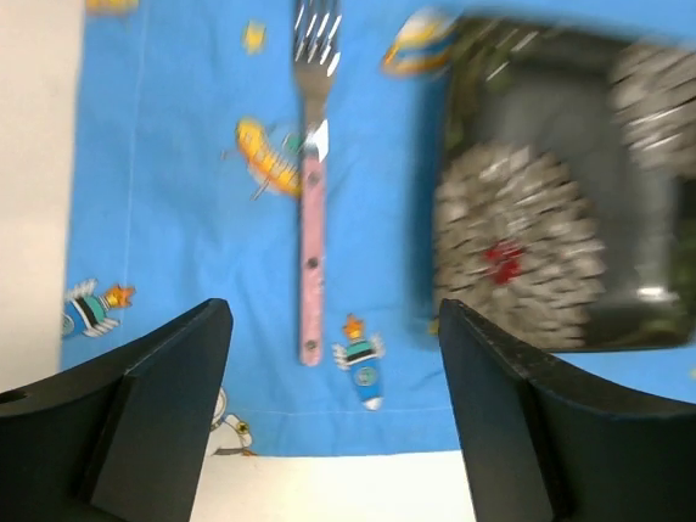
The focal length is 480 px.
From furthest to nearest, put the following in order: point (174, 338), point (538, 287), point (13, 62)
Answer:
point (538, 287), point (13, 62), point (174, 338)

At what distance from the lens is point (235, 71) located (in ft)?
0.815

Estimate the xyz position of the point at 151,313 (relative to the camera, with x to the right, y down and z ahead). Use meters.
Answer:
(-0.103, 0.027, 0.249)

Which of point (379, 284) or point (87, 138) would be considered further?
point (379, 284)

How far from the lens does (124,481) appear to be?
83 millimetres

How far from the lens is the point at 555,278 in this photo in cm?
29.5

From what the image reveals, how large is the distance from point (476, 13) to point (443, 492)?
0.928 ft

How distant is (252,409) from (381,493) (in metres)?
0.096

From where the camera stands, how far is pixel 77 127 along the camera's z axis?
0.235m

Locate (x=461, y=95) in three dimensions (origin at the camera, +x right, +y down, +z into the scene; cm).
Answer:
(6.3, -9.2, 26.2)

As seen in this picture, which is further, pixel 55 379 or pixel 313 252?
pixel 313 252

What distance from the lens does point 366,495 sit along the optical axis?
285mm

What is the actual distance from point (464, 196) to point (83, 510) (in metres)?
0.240

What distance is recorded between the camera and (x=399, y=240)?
27.6 cm

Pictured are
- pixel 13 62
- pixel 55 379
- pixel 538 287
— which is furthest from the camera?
pixel 538 287

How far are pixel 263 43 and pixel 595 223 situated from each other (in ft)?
0.746

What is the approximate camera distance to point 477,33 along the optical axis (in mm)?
258

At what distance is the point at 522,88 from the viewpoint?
0.275 metres

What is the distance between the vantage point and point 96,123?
9.30 inches

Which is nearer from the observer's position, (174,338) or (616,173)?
(174,338)

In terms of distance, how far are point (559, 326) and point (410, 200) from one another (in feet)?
0.398

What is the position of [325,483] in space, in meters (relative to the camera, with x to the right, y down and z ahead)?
(-0.013, 0.130, 0.278)

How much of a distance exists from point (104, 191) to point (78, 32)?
79 mm
